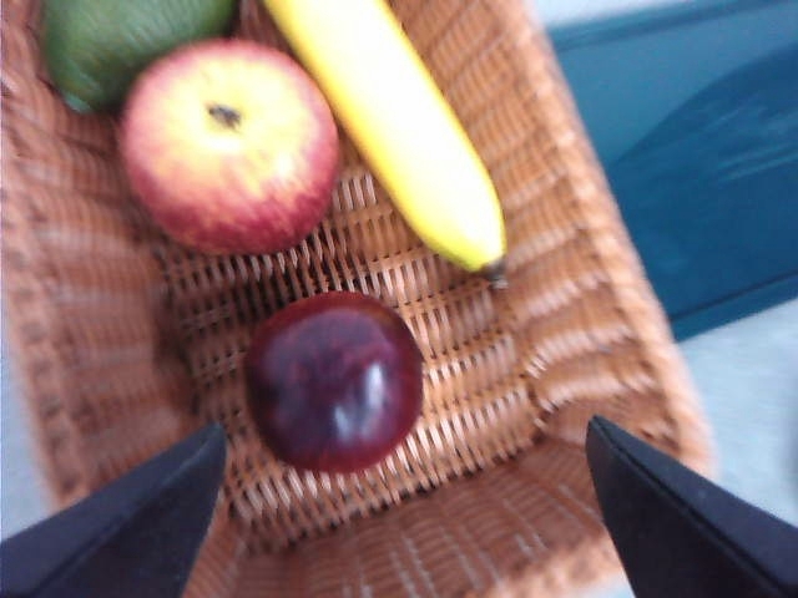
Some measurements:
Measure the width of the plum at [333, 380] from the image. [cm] Looks like 5.7 cm.
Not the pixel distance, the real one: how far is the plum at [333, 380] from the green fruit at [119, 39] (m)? The distance is about 0.134 m.
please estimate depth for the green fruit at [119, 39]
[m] That's 0.188 m.
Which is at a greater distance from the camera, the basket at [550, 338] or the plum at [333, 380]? The basket is the more distant one.
